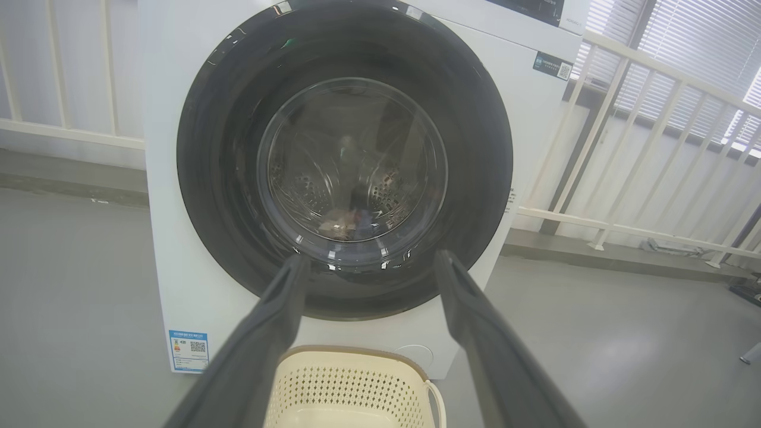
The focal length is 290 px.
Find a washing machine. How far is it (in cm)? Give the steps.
Pixel: (349, 115)
Edge pixels: (149, 189), (524, 189)
Apparent size = 524 - 149 = 375 px
Actual size ~ 60.2 cm
Depth = focal length * actual size / apparent size = 290 * 60.2 / 375 = 46.6 cm
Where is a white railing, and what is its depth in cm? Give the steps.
Pixel: (609, 223)
Edge pixels: (638, 236), (698, 79)
Apparent size = sqrt((698 - 638)**2 + (236 - 79)**2) = 168 px
Actual size ~ 91.9 cm
Depth = focal length * actual size / apparent size = 290 * 91.9 / 168 = 158.6 cm
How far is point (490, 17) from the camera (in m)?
0.391
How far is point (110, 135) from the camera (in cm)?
106.8
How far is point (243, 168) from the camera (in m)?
0.421
